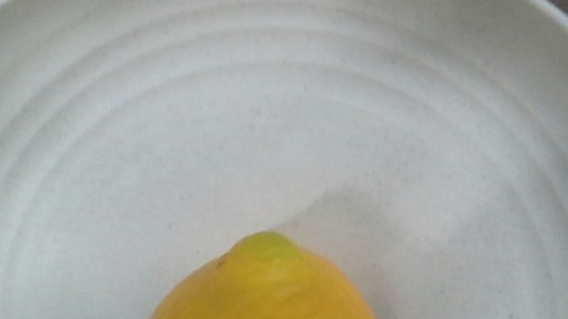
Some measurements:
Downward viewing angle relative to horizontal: 84 deg
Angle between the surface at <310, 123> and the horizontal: 3 deg
